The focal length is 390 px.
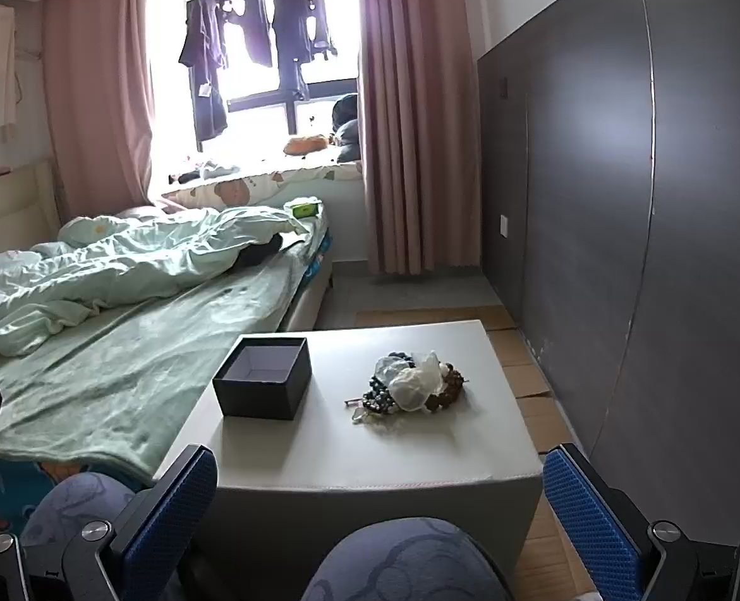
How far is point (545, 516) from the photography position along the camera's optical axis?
0.701m

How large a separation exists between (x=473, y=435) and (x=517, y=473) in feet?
0.248

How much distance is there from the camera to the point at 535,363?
4.082 feet

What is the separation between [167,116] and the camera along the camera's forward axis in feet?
7.263

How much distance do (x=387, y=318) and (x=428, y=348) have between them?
1079 millimetres

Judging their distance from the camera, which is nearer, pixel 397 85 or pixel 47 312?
pixel 47 312

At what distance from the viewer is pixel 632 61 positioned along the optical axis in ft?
1.708

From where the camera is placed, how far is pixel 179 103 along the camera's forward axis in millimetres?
2448

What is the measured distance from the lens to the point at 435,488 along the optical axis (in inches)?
13.28

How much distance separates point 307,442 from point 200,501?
13.76 inches

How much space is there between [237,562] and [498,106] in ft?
5.700

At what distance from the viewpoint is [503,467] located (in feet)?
1.138

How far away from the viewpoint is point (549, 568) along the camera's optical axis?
581 millimetres

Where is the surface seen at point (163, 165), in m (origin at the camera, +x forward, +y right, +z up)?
(2.318, -1.417, 0.959)

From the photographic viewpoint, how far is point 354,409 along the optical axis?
0.472 metres

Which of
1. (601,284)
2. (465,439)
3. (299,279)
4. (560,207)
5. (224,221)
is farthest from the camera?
(299,279)

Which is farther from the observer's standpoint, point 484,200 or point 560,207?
point 484,200

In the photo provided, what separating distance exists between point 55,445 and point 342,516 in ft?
1.457

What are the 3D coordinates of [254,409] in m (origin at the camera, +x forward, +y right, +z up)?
(0.461, -0.145, -0.135)

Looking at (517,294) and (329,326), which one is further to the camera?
(329,326)

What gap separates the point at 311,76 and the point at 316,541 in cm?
293.0

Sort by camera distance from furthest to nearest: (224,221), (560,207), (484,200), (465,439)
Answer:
(484,200)
(224,221)
(560,207)
(465,439)

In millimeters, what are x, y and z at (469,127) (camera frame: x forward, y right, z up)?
(1753, 480, 861)
